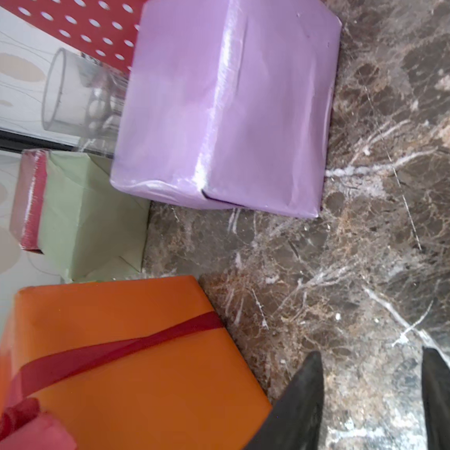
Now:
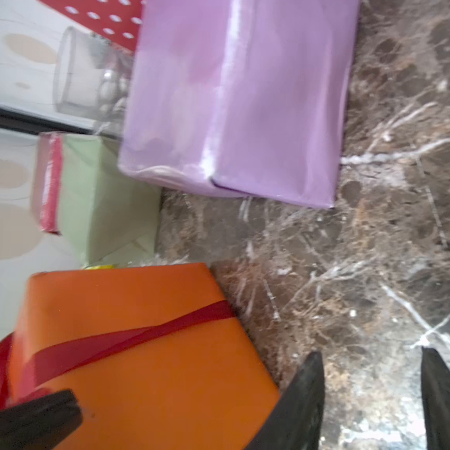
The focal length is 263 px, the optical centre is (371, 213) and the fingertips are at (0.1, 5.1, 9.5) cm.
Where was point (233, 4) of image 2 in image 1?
[225, 36]
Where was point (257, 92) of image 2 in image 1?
[246, 112]
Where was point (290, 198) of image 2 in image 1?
[277, 208]
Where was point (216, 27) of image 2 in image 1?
[209, 54]
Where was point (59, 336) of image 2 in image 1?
[48, 348]
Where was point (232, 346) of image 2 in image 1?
[220, 355]
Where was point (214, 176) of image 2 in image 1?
[206, 189]
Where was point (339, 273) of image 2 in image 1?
[325, 279]
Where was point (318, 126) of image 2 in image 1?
[303, 142]
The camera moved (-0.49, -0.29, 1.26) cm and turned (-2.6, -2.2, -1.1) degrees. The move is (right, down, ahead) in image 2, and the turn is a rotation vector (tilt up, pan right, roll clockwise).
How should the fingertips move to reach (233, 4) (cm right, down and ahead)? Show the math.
In image 1: (225, 36)
Lens distortion: small
Corrected for the turn = (225, 36) rotated by (2.6, 2.2, 1.1) degrees = (237, 19)
Parallax in y = 19 - 4 = 15 px
Pixels from centre = 19 - 213 = -194 px
Depth = (focal length * move down - pixels from centre * move ahead) / parallax = (263 * (-0.29) - (-194) * 1.26) / 15 = (-76.27 - (-244.44)) / 15 = 168.17 / 15 = 11.2 cm
Right of the camera ≈ -5.9 cm
Down from the camera ≈ -8.3 cm
Offset = (right, down, depth) - fingertips = (-5.9, -8.3, 11.2) - (0.1, 5.1, 9.5) = (-6.0, -13.4, 1.7) cm
Is that point where the fingertips would close? no
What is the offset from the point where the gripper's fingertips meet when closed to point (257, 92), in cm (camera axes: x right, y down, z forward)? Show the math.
In image 1: (246, 112)
Lens distortion: small
Corrected for the turn = (246, 112) rotated by (2.6, 2.2, 1.1) degrees = (258, 98)
Parallax in y = 98 - 92 = 6 px, too small to triangulate
Estimated depth ≈ 12.2 cm
Right of the camera ≈ -5.3 cm
Down from the camera ≈ -5.2 cm
Offset = (right, down, depth) - fingertips = (-5.3, -5.2, 12.2) - (0.1, 5.1, 9.5) = (-5.4, -10.3, 2.7) cm
Is that point where the fingertips would close? no
